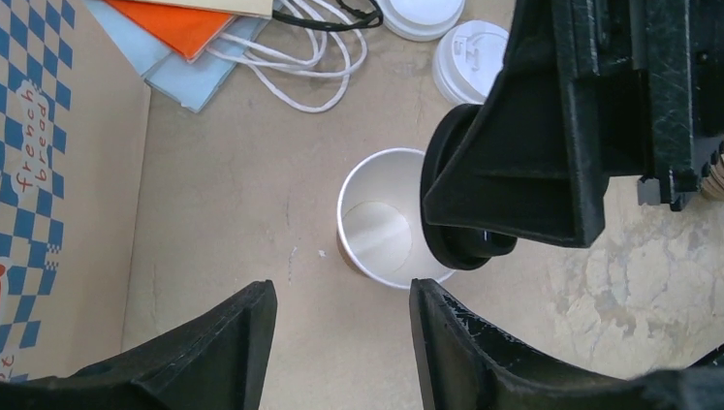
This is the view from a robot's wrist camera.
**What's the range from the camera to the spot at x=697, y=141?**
12.9 centimetres

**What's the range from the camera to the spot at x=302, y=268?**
32.5 centimetres

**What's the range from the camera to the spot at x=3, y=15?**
17.0 centimetres

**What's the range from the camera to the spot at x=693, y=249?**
40.7 centimetres

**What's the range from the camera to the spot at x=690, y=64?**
12.0 centimetres

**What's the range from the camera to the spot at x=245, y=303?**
11.4 centimetres

